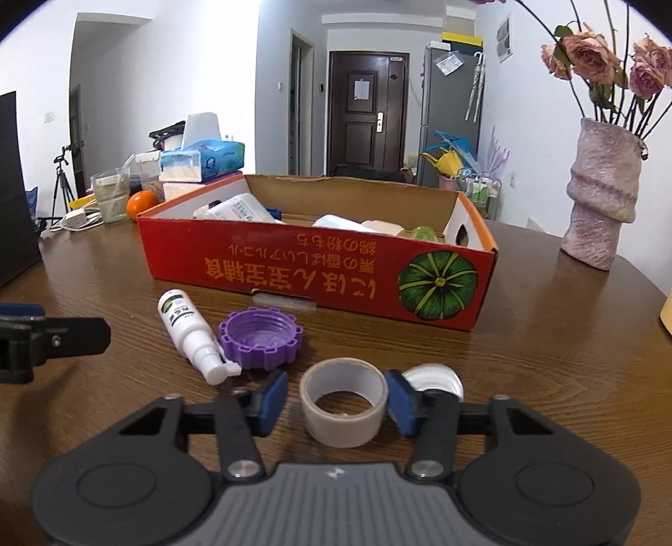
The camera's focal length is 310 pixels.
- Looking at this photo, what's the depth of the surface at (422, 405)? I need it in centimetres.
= 9.4
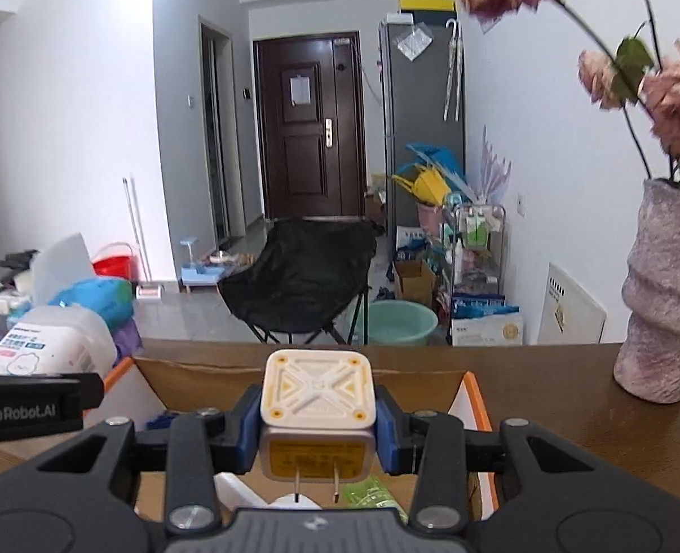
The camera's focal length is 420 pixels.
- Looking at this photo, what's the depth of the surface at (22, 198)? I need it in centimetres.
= 263.2
